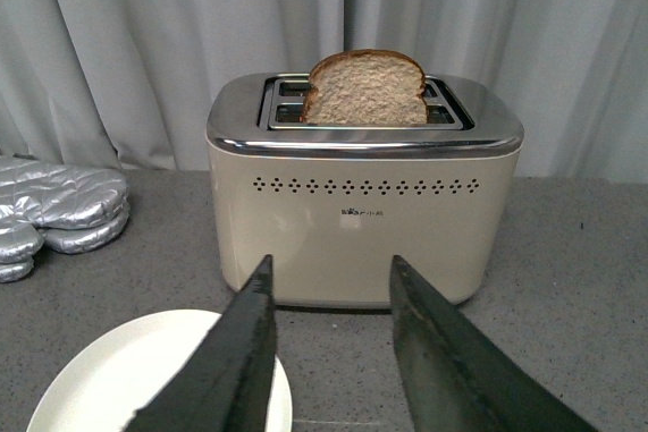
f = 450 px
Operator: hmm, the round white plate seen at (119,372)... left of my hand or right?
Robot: Left
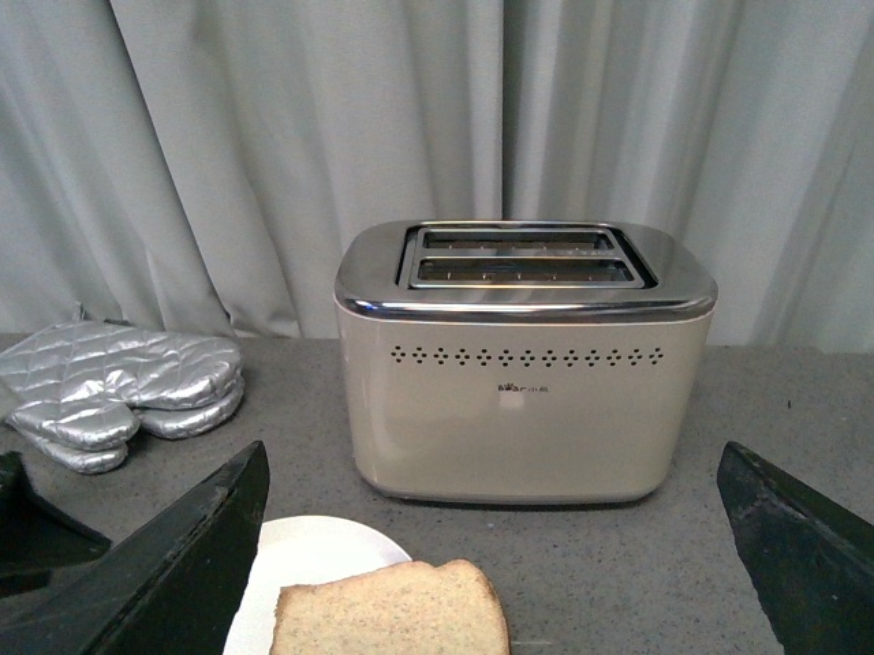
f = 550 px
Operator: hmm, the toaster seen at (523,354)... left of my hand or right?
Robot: Right
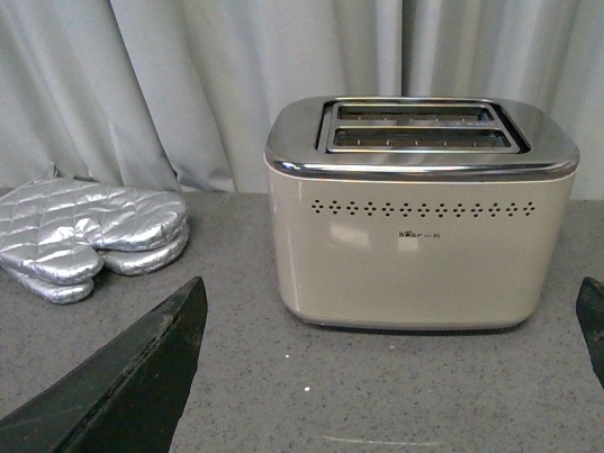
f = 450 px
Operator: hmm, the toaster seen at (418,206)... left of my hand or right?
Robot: Right
